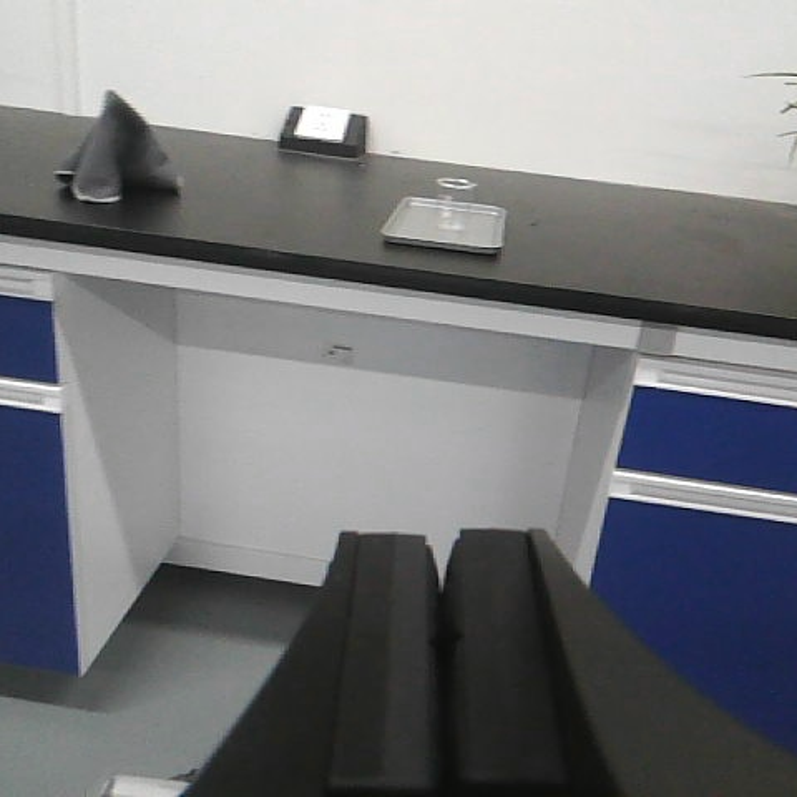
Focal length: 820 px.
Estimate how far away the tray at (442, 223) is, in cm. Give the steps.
Physical size: about 15.3 cm
Edge pixels: (388, 217), (504, 231)
Apparent size = sqrt((504 - 388)^2 + (231 - 217)^2) = 117 px
Depth = focal length * physical size / apparent size = 820 * 15.3 / 117 = 107.2 cm
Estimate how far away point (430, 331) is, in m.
1.356
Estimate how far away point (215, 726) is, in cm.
126.2
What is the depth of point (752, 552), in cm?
102.0
